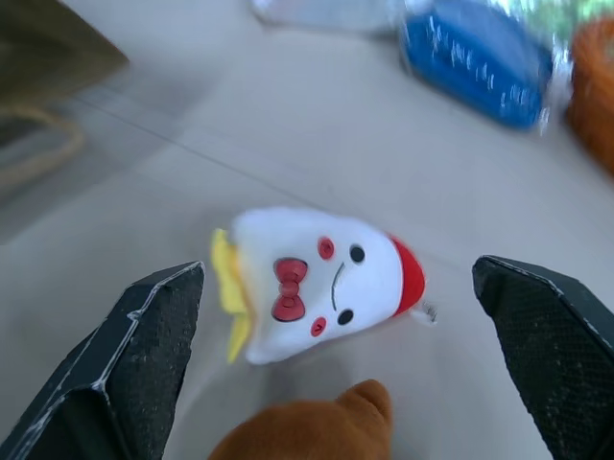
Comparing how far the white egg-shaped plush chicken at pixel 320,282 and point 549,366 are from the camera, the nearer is point 549,366.
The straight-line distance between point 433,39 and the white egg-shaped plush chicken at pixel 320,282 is 28.8 cm.
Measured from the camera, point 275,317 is 15.2 cm away.
